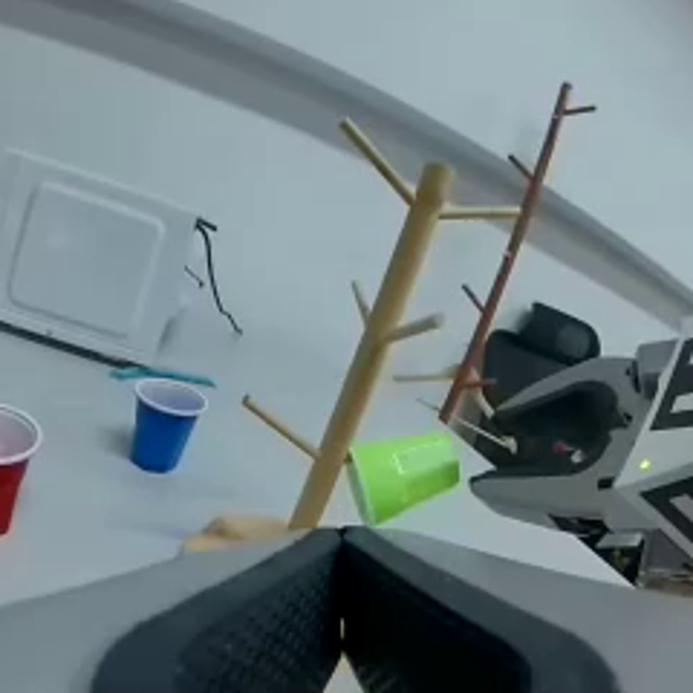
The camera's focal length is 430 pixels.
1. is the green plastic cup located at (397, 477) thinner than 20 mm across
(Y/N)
N.
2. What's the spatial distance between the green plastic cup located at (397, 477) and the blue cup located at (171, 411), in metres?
0.217 m.
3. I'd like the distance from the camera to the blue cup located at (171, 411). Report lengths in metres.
0.387 m.
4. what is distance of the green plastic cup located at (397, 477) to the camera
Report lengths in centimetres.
29.8 cm.
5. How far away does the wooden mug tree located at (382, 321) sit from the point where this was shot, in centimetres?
28.8 cm.
